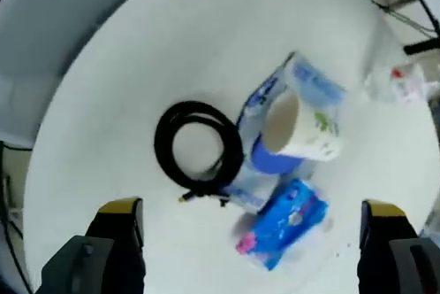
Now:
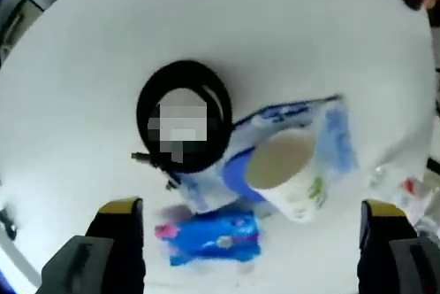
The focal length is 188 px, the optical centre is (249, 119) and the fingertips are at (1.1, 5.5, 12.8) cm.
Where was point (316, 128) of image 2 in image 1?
[294, 87]
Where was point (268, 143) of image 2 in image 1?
[267, 122]
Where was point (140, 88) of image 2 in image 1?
[152, 146]
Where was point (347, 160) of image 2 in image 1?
[334, 91]
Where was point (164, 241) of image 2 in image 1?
[250, 253]
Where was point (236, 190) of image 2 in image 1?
[274, 172]
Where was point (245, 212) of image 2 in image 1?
[291, 182]
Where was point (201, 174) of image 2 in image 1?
[240, 178]
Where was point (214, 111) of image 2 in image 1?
[213, 125]
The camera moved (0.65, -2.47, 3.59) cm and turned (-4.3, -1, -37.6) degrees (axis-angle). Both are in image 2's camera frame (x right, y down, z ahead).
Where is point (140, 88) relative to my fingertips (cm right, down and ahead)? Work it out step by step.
In image 1: (152, 146)
Lens distortion: significant, but it mostly cancels in the depth
Corrected for the turn = (152, 146) rotated by (4.3, 1, 37.6) degrees = (164, 69)
Shift in x = 164 - 140 = 24 px
Pixels from centre = 164 - 249 = -85 px
Depth = (focal length * move right - pixels from centre * move ahead) / shift = (188 * 0.65 - (-85) * 3.59) / 24 = (122.2 - (-305.15)) / 24 = 427.35 / 24 = 17.8 cm
Right of the camera ~ -11.8 cm
Down from the camera ~ -3.3 cm
From the fingertips = (right, down, depth) - fingertips = (-11.8, -3.3, 17.8) - (1.1, 5.5, 12.8) = (-12.9, -8.8, 5.0) cm
Between the fingers? no
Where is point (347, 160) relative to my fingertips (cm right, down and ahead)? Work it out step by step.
In image 1: (334, 91)
Lens distortion: too large to triangulate
Estimated depth ~ 21.5 cm
Right of the camera ~ 12.8 cm
Down from the camera ~ 5.4 cm
From the fingertips = (right, down, depth) - fingertips = (12.8, 5.4, 21.5) - (1.1, 5.5, 12.8) = (11.7, -0.1, 8.7) cm
Between the fingers? no
